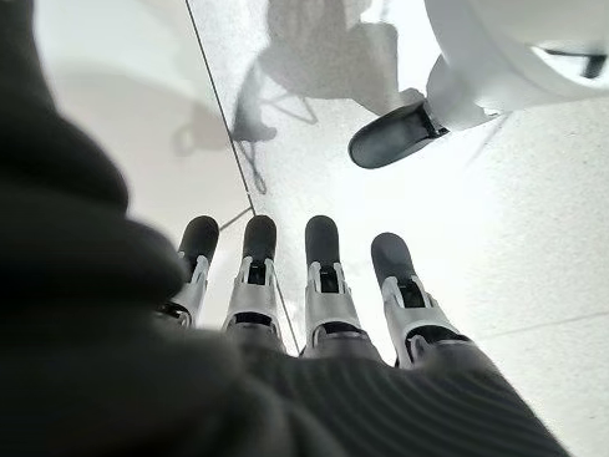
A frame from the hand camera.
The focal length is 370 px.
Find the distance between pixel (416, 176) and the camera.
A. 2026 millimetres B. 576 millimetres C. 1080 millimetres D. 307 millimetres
B.
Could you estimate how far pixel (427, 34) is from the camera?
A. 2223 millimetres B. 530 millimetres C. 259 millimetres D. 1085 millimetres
B.
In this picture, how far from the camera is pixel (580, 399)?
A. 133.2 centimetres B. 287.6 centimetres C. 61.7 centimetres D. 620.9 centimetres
C.
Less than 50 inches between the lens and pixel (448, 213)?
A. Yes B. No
A.
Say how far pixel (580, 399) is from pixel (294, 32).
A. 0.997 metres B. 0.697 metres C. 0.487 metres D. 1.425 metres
B.
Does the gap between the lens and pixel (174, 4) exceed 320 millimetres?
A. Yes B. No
A.
